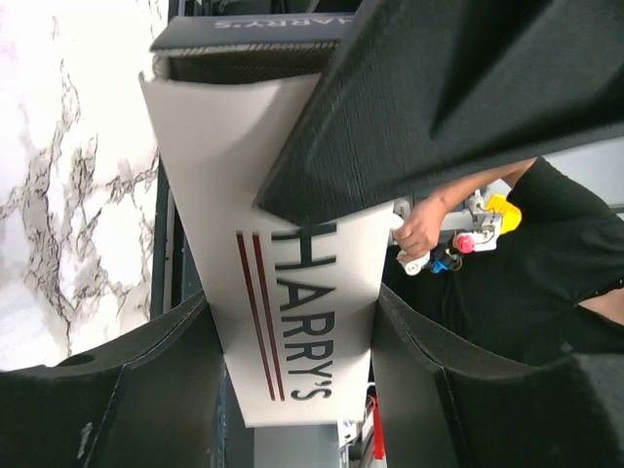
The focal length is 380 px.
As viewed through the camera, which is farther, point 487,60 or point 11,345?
point 11,345

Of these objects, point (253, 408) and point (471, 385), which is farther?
point (253, 408)

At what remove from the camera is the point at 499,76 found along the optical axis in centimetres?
6.2

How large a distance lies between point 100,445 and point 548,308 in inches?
35.38

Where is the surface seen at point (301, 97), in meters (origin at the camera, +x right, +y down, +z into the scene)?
(-0.002, -0.026, 0.069)

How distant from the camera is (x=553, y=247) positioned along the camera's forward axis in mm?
810

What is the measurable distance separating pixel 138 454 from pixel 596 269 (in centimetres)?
93.5

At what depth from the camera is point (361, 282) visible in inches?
4.34

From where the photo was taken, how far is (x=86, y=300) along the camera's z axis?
0.211 meters

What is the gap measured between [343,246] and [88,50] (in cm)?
21.9

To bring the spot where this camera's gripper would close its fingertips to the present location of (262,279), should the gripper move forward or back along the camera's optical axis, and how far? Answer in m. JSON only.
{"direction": "back", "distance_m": 0.044}

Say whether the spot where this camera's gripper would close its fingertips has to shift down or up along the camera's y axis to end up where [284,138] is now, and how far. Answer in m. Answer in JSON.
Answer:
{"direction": "up", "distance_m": 0.038}

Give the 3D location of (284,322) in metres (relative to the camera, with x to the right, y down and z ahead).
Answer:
(-0.009, 0.026, 0.118)

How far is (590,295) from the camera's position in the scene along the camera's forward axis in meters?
0.772

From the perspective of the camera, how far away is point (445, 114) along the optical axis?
0.224 ft

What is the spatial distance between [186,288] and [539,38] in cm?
29.1

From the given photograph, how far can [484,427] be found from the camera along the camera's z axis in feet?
0.177

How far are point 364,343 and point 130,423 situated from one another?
0.260 feet

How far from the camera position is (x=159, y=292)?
27.1cm

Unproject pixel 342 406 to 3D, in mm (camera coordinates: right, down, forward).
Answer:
(11, 66, 149)

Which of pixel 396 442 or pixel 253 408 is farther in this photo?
pixel 253 408

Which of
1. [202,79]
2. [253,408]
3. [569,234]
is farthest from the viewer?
[569,234]

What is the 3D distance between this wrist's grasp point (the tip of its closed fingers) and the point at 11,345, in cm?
13.6

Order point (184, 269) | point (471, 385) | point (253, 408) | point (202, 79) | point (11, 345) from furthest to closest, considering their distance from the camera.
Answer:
1. point (184, 269)
2. point (11, 345)
3. point (253, 408)
4. point (202, 79)
5. point (471, 385)

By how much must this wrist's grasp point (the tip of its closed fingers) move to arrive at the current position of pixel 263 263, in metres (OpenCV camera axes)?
(-0.007, -0.012, -0.048)

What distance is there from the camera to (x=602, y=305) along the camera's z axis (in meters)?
0.752

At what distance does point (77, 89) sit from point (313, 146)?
210mm
